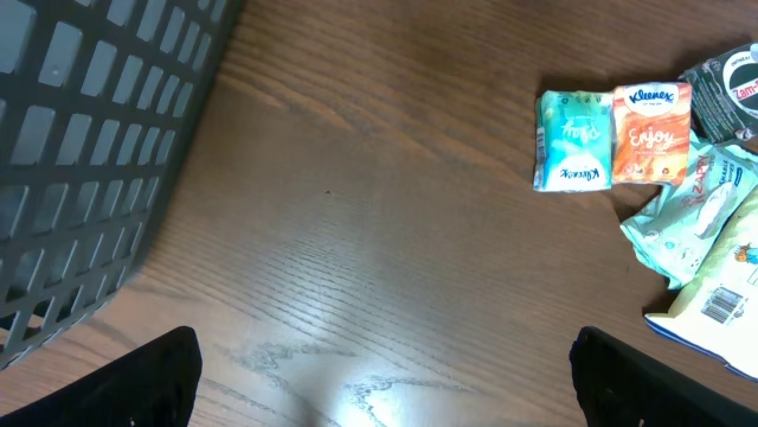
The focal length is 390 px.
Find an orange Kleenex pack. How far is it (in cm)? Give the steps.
Location: (651, 104)
Opposite edges: (649, 182), (652, 83)
Size in the image = √((652 − 649)² + (182 − 83)²) = 99 px
True size ≈ 7.2 cm
Distance from the camera = focal length × true size / size in the image = 390 × 7.2 / 99 = 28.4 cm
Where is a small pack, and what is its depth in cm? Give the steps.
Location: (575, 131)
Opposite edges: (572, 93), (572, 191)
Size in the image = 191 − 93 = 98 px
True size ≈ 7.3 cm
Distance from the camera = focal length × true size / size in the image = 390 × 7.3 / 98 = 29.1 cm
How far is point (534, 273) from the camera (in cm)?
32.6
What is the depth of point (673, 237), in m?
0.282
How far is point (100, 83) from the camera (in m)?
0.181
